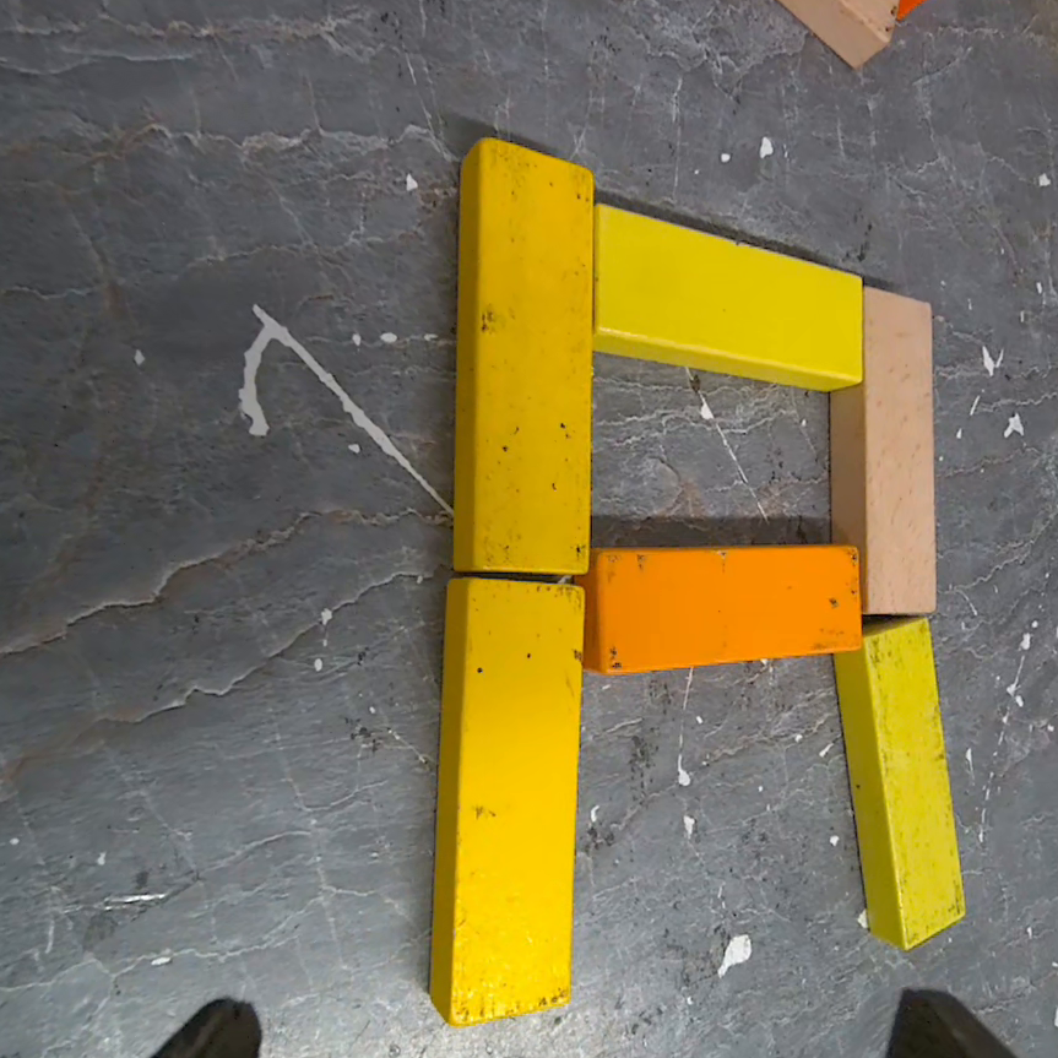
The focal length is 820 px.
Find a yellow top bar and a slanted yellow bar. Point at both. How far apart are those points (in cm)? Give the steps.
Yellow top bar: at (722, 294), depth ≈ 21.1 cm
Slanted yellow bar: at (902, 782), depth ≈ 24.0 cm
Offset in the image plane ≈ 13.6 cm
Depth offset = 24.0 - 21.1 = 2.9 cm
Distance = √(offset in the image plane² + depth offset²) = √(13.6² + 2.9²) = 13.9 cm
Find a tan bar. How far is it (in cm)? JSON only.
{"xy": [888, 450], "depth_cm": 24.0}
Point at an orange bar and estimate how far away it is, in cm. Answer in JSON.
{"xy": [722, 607], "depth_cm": 21.0}
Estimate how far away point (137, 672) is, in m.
0.159
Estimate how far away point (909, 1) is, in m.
0.257
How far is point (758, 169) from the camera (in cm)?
23.7
